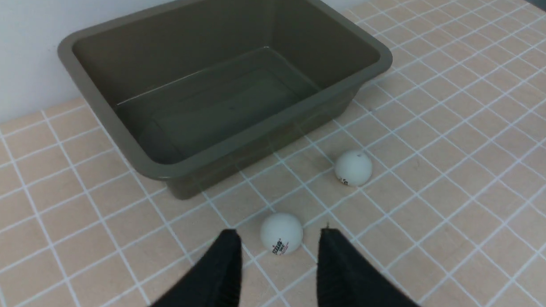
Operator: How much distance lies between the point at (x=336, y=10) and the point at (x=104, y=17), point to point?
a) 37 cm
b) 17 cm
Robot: a) 37 cm
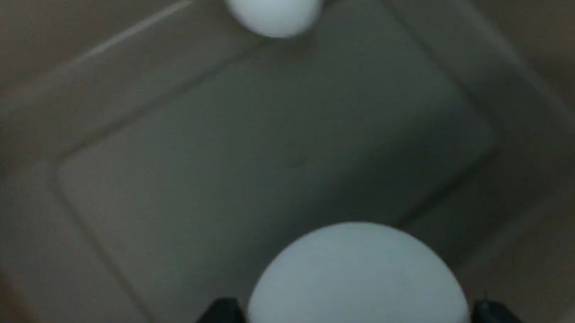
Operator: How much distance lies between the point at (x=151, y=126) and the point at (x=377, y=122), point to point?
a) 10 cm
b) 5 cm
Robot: a) 10 cm
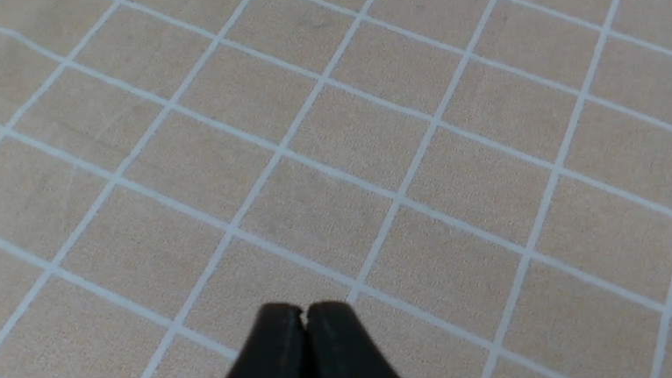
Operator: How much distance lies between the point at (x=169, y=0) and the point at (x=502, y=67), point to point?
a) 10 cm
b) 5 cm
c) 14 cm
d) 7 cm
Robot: c) 14 cm
